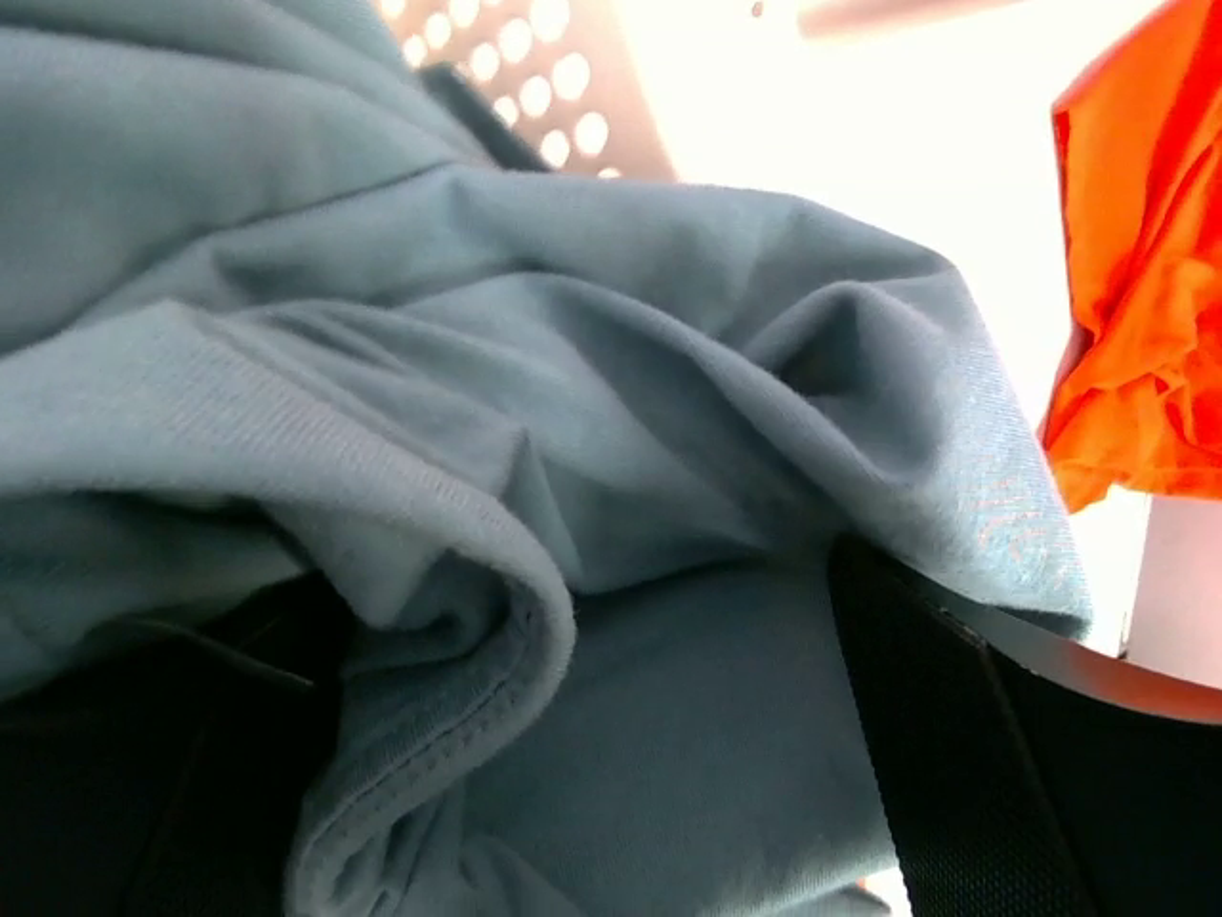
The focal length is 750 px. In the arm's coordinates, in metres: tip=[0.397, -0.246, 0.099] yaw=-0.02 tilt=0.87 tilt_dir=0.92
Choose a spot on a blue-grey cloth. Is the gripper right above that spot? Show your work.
Blue-grey cloth: at (569, 421)
Spot straight below the gripper: (608, 553)
Offset right in the picture: about -0.020 m
Offset up in the picture: about 0.031 m
Picture right, in the arm's axes = (cos(yaw), sin(yaw)) = (cos(-0.02), sin(-0.02)) = (1.000, -0.020)
Picture up, in the arm's axes = (-sin(yaw), cos(yaw)) = (0.020, 1.000)
Move = offset right * picture right + offset up * picture up = -0.020 * (1.000, -0.020) + 0.031 * (0.020, 1.000) = (-0.019, 0.031) m
Goal = tip + move = (0.397, -0.246) + (-0.019, 0.031) = (0.378, -0.215) m
Length of the move = sqrt((-0.019)^2 + 0.031^2) = 0.036 m
Lined up (within 0.02 m)? 0.036 >= 0.02, so no
